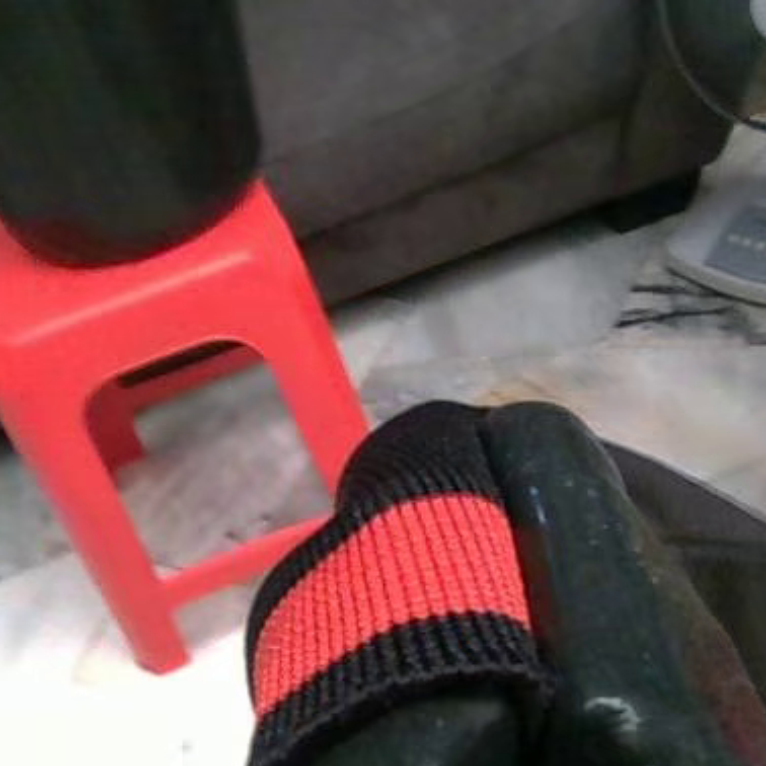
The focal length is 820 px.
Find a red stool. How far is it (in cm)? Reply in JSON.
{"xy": [51, 333], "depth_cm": 59.7}
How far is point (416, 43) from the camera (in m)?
0.863
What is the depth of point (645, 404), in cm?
100.5
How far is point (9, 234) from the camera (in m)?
0.691
